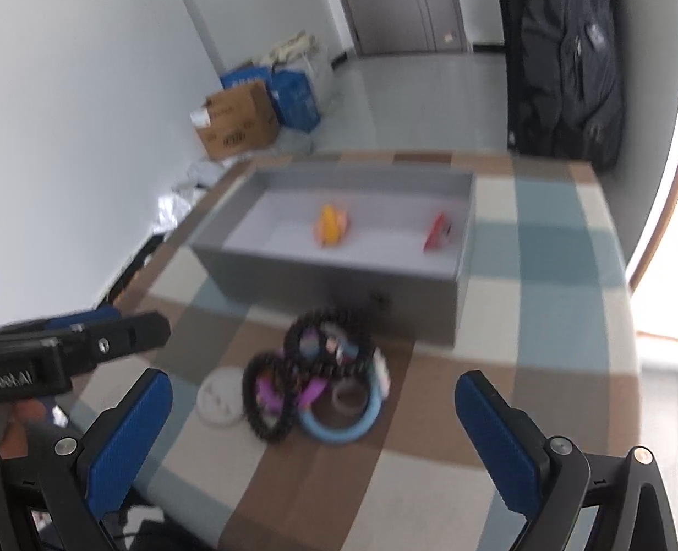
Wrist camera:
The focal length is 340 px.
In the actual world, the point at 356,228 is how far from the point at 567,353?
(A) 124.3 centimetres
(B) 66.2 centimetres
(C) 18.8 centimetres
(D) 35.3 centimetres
C
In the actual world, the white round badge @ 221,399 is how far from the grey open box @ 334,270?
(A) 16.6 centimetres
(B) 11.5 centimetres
B
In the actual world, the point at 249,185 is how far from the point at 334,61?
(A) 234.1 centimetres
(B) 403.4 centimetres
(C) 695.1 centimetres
A
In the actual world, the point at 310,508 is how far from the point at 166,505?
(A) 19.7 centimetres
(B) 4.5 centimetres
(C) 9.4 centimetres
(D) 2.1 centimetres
C
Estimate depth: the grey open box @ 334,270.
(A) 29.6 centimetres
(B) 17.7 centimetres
B
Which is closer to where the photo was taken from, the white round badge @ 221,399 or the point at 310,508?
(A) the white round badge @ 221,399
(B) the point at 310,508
B
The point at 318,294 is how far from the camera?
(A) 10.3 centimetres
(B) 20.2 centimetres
B
